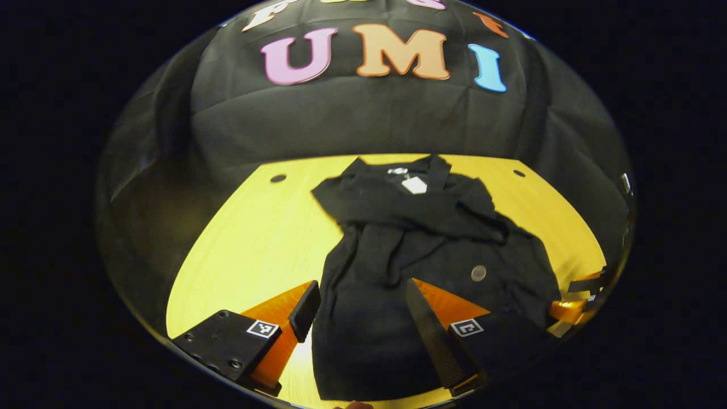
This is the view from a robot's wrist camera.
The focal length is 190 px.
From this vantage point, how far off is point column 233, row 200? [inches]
~15 inches.
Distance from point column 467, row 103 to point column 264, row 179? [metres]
~0.76 metres.
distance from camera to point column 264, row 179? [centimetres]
~46 centimetres.
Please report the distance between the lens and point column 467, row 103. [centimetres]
~48 centimetres.
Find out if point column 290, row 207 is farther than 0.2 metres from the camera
Yes.
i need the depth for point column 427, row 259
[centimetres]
~22 centimetres.
